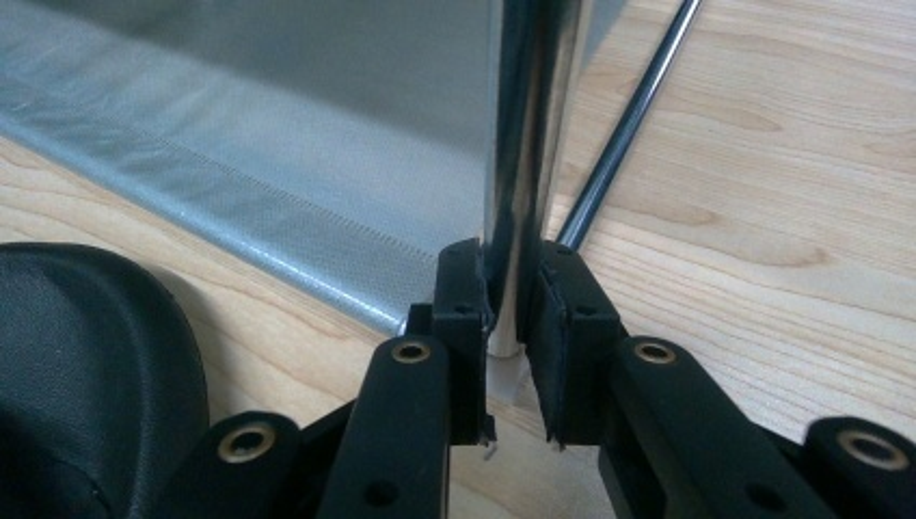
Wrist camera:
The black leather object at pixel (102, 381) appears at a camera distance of 11.1 cm.
